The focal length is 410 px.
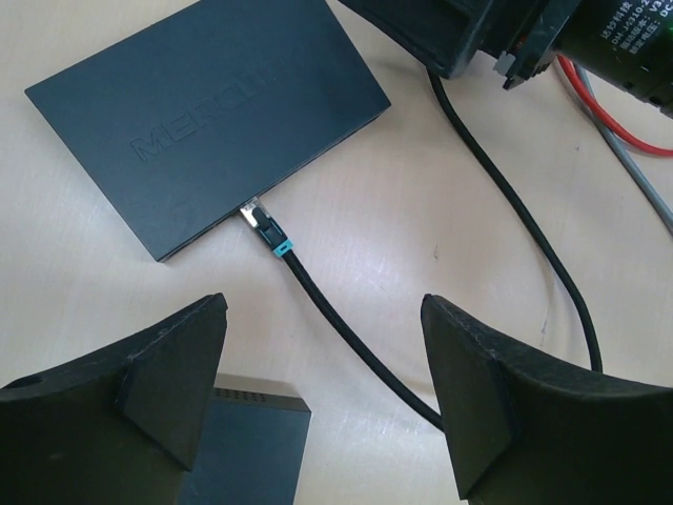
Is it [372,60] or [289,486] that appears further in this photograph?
[372,60]

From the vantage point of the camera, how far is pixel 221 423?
0.683 ft

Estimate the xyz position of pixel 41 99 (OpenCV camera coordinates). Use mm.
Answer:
(-140, -74, 191)

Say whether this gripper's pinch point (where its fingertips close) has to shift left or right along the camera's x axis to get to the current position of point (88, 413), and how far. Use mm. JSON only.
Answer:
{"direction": "left", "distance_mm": 36}

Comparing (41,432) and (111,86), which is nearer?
(41,432)

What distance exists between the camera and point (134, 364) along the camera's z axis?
0.085 metres

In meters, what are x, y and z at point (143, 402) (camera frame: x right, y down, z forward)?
(-0.042, 0.031, 0.088)

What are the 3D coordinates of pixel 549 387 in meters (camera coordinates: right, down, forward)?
(0.033, 0.020, 0.064)

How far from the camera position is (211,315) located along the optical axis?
5.31 inches

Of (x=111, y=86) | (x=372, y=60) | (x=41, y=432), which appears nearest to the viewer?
(x=41, y=432)

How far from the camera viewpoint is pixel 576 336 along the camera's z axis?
0.999 ft

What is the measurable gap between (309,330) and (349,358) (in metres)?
0.031

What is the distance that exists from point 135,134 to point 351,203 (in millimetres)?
125

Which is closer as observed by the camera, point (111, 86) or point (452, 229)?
point (111, 86)

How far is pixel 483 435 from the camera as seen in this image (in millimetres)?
88

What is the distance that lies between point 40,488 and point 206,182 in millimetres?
168

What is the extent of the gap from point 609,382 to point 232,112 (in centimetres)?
20.3

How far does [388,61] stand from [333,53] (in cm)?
5.1

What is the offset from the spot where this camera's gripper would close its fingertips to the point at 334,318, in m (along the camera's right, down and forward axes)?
(0.003, 0.018, 0.089)

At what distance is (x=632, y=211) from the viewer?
1.060 ft

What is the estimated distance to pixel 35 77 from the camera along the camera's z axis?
209 mm

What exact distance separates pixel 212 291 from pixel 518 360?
0.183 meters

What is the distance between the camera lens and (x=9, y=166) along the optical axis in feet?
0.672

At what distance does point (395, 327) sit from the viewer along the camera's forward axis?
263 millimetres

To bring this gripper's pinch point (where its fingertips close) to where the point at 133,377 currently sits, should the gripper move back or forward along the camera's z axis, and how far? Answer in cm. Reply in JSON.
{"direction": "back", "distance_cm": 6.6}

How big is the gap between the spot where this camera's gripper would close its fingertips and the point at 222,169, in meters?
0.104

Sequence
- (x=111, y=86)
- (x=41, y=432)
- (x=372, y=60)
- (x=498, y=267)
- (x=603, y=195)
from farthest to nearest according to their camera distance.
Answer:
(x=603, y=195) → (x=498, y=267) → (x=372, y=60) → (x=111, y=86) → (x=41, y=432)
